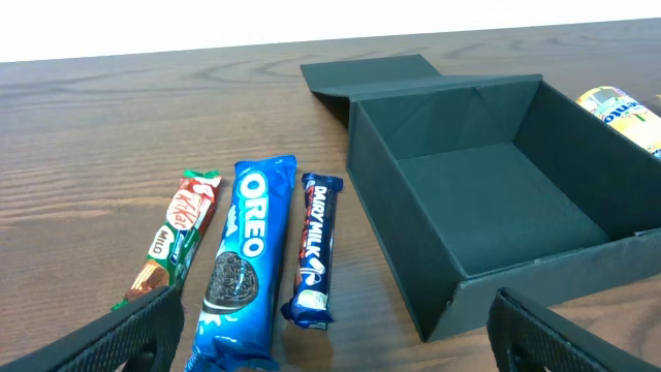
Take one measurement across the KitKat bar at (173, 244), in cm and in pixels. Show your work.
Actual size ~ 3.2 cm
Edge pixels: (155, 234), (193, 255)
Size in pixels = sqrt((193 - 155)**2 + (255 - 234)**2) = 43 px
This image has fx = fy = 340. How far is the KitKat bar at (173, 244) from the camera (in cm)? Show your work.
Depth = focal length * actual size / size in pixels = 340 * 3.2 / 43 = 25.3 cm
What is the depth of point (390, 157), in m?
0.23
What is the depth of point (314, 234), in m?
0.25
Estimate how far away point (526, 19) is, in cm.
65.9
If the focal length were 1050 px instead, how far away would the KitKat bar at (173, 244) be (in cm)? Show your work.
Depth = focal length * actual size / size in pixels = 1050 * 3.2 / 43 = 78.1 cm
